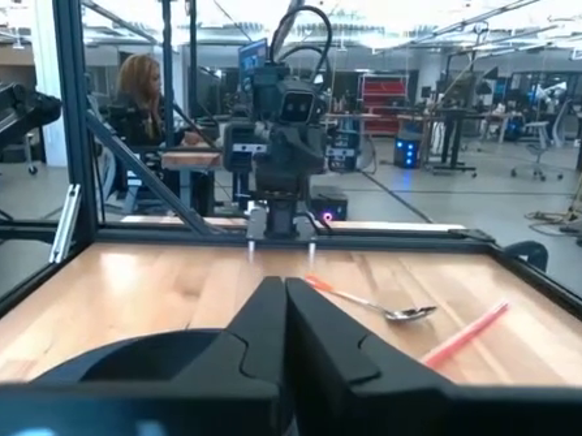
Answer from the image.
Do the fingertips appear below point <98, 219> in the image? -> yes
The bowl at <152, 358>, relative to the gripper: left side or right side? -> left
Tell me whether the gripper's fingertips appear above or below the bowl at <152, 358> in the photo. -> above
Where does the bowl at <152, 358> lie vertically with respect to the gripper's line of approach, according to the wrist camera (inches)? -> down 8 in
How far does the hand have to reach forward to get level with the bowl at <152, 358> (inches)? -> 9 in
